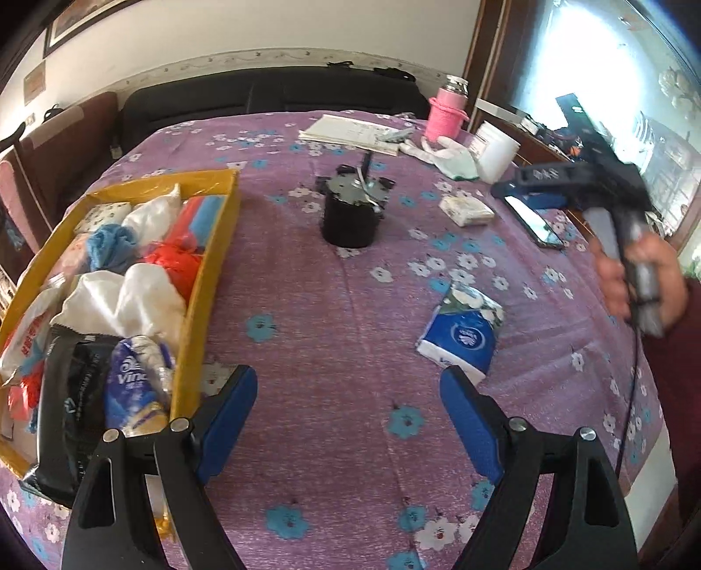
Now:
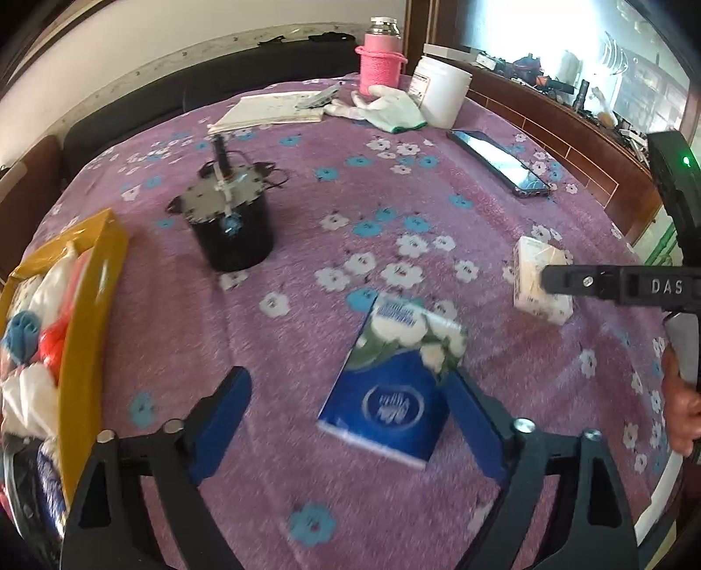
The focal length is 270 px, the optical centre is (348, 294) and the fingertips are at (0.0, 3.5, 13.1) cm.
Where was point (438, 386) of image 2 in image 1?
[492, 330]
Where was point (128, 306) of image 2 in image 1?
[245, 251]
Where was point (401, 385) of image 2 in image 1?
[472, 326]
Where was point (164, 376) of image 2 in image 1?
[287, 305]
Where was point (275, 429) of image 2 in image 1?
[384, 349]
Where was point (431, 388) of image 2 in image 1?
[488, 331]
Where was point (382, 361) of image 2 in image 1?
[461, 312]
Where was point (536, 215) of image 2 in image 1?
[550, 262]
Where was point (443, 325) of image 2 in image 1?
[491, 303]
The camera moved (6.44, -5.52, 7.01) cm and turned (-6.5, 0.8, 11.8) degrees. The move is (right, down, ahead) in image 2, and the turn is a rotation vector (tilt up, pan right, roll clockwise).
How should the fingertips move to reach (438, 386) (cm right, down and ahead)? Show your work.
Same point in image 1: (492, 330)
Lens distortion: significant, but it mostly cancels in the depth
With the camera's turn undone = (492, 330) rotated by (6.5, -0.8, -11.8) degrees = (488, 270)
Shift in y = 270 - 386 = -116 px
Pixels from centre = 270 - 294 = -24 px
Depth = (focal length × move down - pixels from centre × move ahead) / shift = (270 × (-5.52) - (-24) × 7.01) / (-116) = (-1490.4 - (-168.24)) / (-116) = -1322.16 / (-116) = 11.4 cm
Right of the camera ≈ 4.1 cm
Down from the camera ≈ 4.2 cm
From the fingertips = (right, down, depth) - fingertips = (4.1, 4.2, 11.4) - (0.0, 3.5, 13.1) = (4.1, 0.7, -1.7) cm
Is that point where the fingertips would close? maybe
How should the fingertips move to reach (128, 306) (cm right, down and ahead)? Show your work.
Same point in image 1: (245, 251)
Lens distortion: too large to triangulate
Estimated depth ≈ 15.6 cm
Right of the camera ≈ -16.9 cm
Down from the camera ≈ 0.9 cm
From the fingertips = (right, down, depth) - fingertips = (-16.9, 0.9, 15.6) - (0.0, 3.5, 13.1) = (-16.9, -2.6, 2.5) cm
Is that point where the fingertips would close? no
